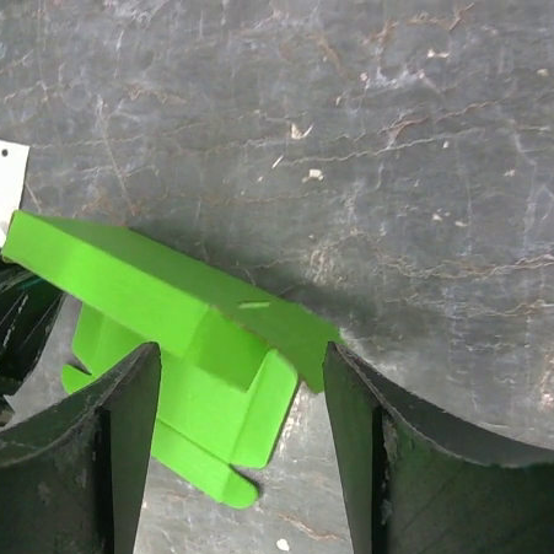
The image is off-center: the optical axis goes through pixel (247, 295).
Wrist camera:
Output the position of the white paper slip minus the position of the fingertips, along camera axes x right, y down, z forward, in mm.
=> [-180, -120, 210]
